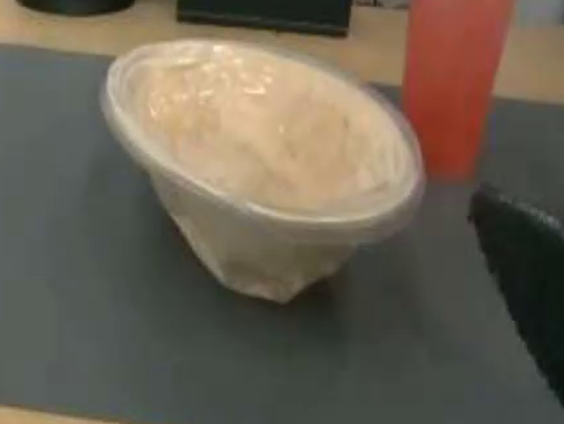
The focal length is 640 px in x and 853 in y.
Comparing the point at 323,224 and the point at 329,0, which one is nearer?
the point at 323,224

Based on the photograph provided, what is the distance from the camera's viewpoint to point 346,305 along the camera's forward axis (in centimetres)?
33.4

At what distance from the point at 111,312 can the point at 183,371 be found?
0.05 meters

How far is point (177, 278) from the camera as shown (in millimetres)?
330

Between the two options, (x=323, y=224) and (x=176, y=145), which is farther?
(x=176, y=145)

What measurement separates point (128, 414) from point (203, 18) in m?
0.52

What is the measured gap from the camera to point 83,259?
32.8cm

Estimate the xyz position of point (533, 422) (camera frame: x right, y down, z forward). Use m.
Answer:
(0.100, 0.064, 0.291)

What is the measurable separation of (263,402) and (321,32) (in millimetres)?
516

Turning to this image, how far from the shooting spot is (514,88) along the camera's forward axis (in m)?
0.65

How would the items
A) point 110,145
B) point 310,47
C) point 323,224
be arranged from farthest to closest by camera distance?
point 310,47
point 110,145
point 323,224

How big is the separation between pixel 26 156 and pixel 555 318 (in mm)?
370

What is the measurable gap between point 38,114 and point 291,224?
0.932ft

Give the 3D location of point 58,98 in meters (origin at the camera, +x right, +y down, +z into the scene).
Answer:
(-0.180, -0.068, 0.495)

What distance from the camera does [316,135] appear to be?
391 millimetres

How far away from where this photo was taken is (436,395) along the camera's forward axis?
0.29 meters

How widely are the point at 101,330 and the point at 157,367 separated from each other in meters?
0.03

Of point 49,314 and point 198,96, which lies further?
point 198,96

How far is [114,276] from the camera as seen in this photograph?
32.3 cm

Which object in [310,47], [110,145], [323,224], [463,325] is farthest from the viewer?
[310,47]

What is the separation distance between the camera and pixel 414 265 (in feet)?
1.23

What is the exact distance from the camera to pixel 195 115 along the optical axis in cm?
41.2

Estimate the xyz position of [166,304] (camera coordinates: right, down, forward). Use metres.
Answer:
(-0.057, 0.034, 0.313)
